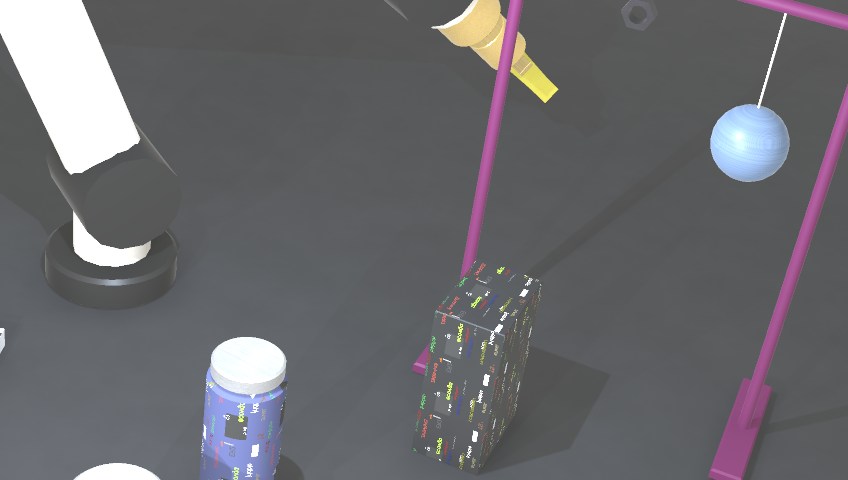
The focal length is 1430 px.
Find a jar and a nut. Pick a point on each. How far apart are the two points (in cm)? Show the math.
Jar: at (243, 411), depth: about 111.7 cm
Nut: at (635, 21), depth: about 121.7 cm
Offset in the image plane: about 45.3 cm
Depth offset = 121.7 - 111.7 = 10.0 cm
Straight-line distance = sqrt(offset in the image plane^2 + depth offset^2) = sqrt(45.3^2 + 10.0^2) = 46.4 cm
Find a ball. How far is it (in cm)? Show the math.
Pixel: (749, 143)
Opposite edges: (722, 170), (777, 115)
Apparent size = sqrt((777 - 722)^2 + (170 - 115)^2) = 78 px
True size: about 6.5 cm
Depth = focal length * true size / apparent size = 1430 * 6.5 / 78 = 119.2 cm
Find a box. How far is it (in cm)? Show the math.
Pixel: (475, 365)
Opposite edges: (452, 465), (496, 265)
Apparent size = sqrt((496 - 452)^2 + (465 - 265)^2) = 205 px
True size: about 18.3 cm
Depth = focal length * true size / apparent size = 1430 * 18.3 / 205 = 127.7 cm
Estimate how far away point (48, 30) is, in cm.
124.2
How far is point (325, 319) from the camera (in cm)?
144.6
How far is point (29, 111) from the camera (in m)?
1.723
